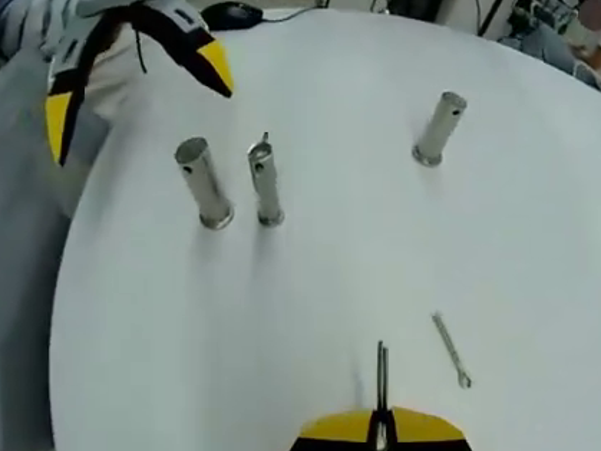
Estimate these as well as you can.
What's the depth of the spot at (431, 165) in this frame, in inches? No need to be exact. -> 9 in
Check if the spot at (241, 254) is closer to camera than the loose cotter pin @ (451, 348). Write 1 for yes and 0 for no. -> 0
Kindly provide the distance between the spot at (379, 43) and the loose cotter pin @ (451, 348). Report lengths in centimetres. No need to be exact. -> 38 cm
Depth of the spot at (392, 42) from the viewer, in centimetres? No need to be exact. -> 36 cm
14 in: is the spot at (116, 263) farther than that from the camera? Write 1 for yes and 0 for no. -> 0
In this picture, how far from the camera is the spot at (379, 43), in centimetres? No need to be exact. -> 35 cm
